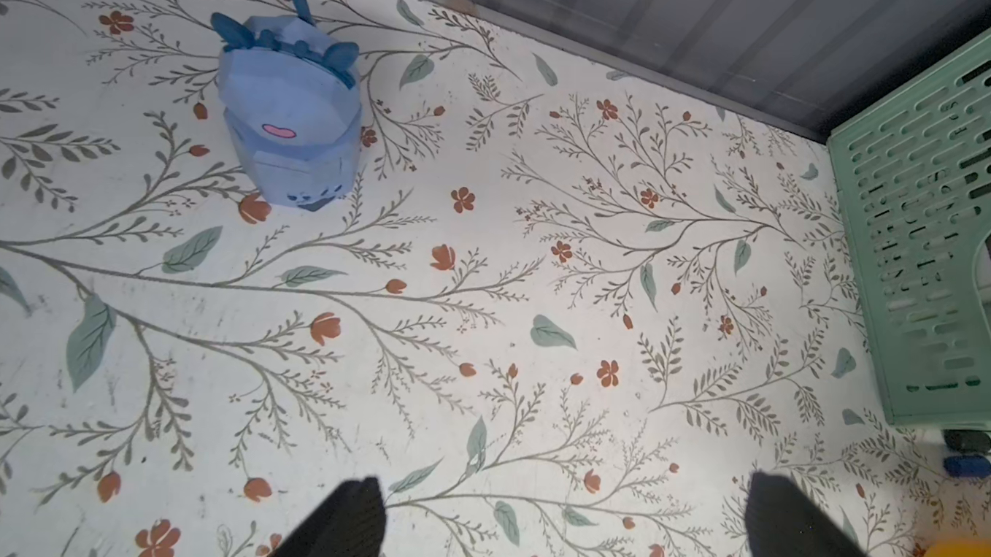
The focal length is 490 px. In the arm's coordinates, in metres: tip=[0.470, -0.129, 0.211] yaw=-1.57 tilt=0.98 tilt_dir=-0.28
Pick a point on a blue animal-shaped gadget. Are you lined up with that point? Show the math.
Blue animal-shaped gadget: pixel (289, 82)
Where the gripper would land, going straight down: (417, 490)
Offset right in the picture: about -0.083 m
Offset up in the picture: about 0.141 m
Picture right, in the arm's axes = (cos(yaw), sin(yaw)) = (cos(-1.57), sin(-1.57)) = (0.001, -1.000)
Picture up, in the arm's axes = (-sin(yaw), cos(yaw)) = (1.000, 0.001)
Move = offset right * picture right + offset up * picture up = -0.083 * (0.001, -1.000) + 0.141 * (1.000, 0.001) = (0.141, 0.083) m
Target = tip + move = (0.470, -0.129) + (0.141, 0.083) = (0.611, -0.046) m
Distance to move = sqrt(0.141^2 + 0.083^2) = 0.164 m
Lined up (within 0.02 m)? 0.164 >= 0.02, so no
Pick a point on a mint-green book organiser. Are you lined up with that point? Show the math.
Mint-green book organiser: pixel (946, 158)
Where the gripper would land, going straight down: (417, 490)
Offset right in the picture: about 0.358 m
Offset up in the picture: about 0.213 m
Picture right, in the arm's axes = (cos(yaw), sin(yaw)) = (cos(-1.57), sin(-1.57)) = (0.001, -1.000)
Picture up, in the arm's axes = (-sin(yaw), cos(yaw)) = (1.000, 0.001)
Move = offset right * picture right + offset up * picture up = 0.358 * (0.001, -1.000) + 0.213 * (1.000, 0.001) = (0.213, -0.358) m
Target = tip + move = (0.470, -0.129) + (0.213, -0.358) = (0.683, -0.487) m
Distance to move = sqrt(0.213^2 + (-0.358)^2) = 0.417 m
Lined up (within 0.02 m)? 0.417 >= 0.02, so no
